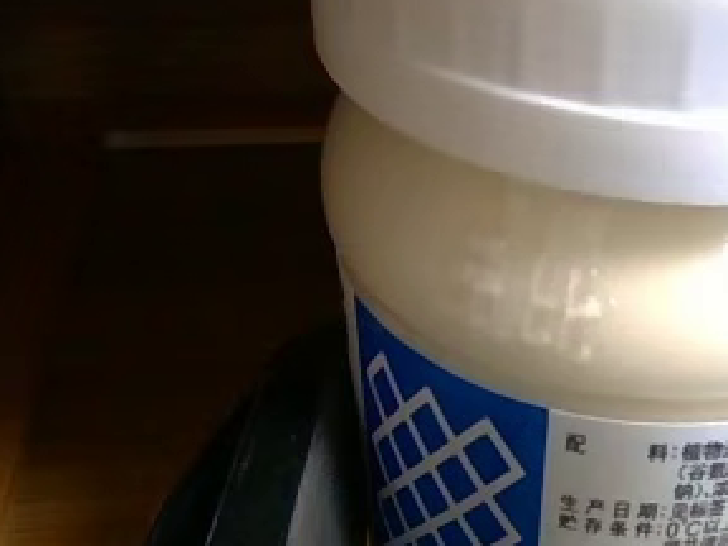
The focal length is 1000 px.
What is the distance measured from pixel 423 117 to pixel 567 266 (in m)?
0.013

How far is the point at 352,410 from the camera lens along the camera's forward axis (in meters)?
0.096

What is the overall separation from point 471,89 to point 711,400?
26 millimetres

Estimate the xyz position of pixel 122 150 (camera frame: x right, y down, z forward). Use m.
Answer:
(-0.059, -0.031, 0.264)

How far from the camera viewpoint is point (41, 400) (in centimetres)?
19.8

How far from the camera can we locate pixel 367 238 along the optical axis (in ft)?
0.238

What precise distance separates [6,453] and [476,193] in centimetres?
14.6

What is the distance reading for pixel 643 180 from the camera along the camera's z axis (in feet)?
0.185

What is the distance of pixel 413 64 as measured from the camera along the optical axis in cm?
6.1

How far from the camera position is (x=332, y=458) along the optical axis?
8.9cm

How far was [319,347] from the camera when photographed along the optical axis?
95mm

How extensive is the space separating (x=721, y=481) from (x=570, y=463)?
1.1 centimetres

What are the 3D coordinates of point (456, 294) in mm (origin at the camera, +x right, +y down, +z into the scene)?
(6, 1, 67)

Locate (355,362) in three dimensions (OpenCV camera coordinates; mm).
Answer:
(0, 8, 86)

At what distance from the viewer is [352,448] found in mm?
97

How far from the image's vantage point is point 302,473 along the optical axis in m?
0.079

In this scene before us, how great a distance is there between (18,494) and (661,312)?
0.474 feet
